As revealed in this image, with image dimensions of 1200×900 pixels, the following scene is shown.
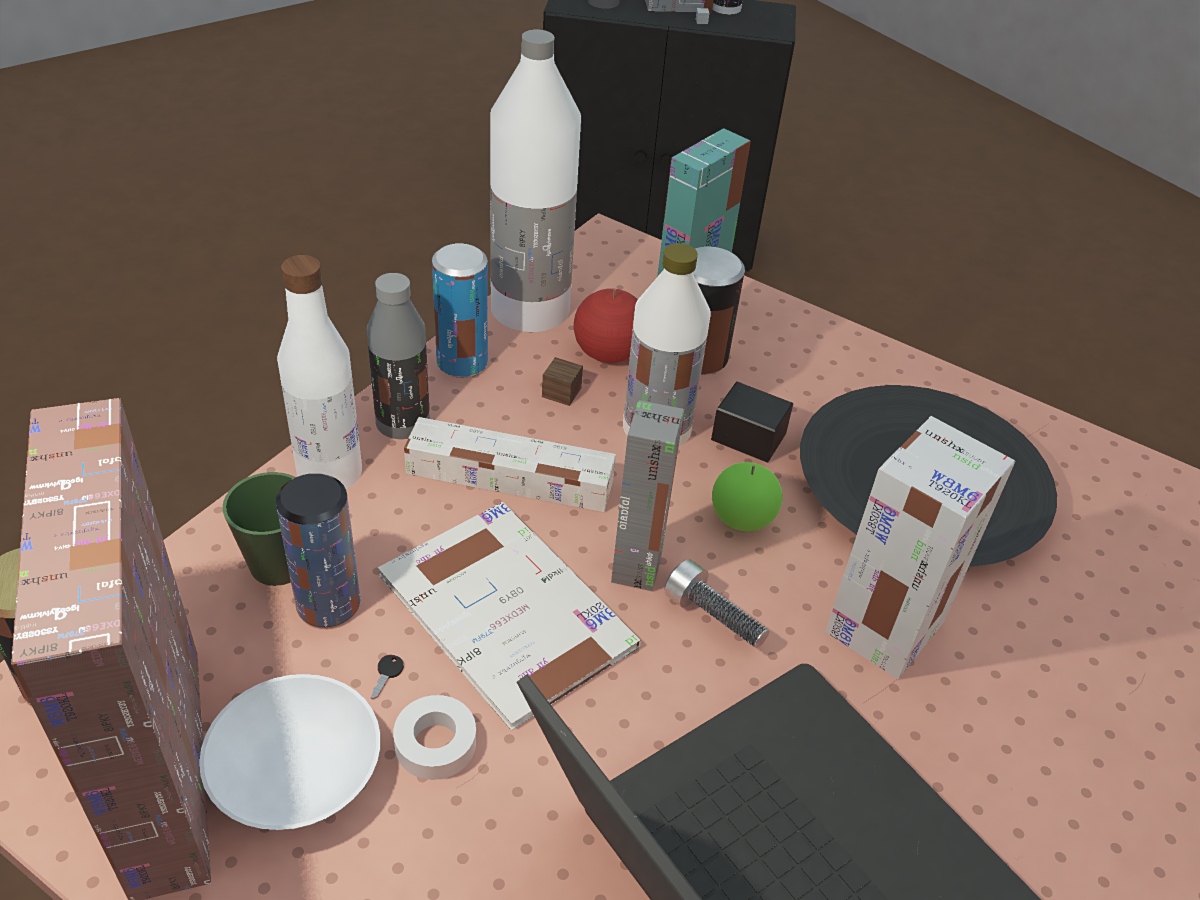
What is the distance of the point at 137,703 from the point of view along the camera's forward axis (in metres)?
0.63

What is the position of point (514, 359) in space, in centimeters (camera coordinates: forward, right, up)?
(120.6, -9.0, 9.5)

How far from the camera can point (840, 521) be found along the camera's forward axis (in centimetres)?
104.0

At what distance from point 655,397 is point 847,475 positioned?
0.667 feet

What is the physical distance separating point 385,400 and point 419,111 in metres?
2.42

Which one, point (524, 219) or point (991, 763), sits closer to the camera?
point (991, 763)

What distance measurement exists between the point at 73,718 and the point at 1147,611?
2.835 feet

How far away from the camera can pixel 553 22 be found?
2.45 metres

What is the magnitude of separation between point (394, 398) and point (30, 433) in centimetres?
40.6

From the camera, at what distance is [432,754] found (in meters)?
0.84

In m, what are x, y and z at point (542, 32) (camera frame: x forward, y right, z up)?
(1.064, -0.053, 0.388)

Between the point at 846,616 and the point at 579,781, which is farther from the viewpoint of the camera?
the point at 846,616

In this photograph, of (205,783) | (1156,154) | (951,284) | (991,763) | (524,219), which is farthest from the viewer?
(1156,154)

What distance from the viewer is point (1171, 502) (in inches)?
43.89

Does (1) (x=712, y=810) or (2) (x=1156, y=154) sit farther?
(2) (x=1156, y=154)

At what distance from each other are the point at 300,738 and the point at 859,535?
45.3 centimetres

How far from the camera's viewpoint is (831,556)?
1.04m

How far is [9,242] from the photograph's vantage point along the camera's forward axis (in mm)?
2705

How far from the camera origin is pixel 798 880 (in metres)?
0.80

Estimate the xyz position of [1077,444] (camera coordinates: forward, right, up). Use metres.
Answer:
(1.167, 0.487, 0.006)

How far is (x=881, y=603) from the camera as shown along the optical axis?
0.91m

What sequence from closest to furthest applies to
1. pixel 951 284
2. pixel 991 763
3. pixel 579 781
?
pixel 579 781, pixel 991 763, pixel 951 284

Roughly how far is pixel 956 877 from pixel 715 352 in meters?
0.57
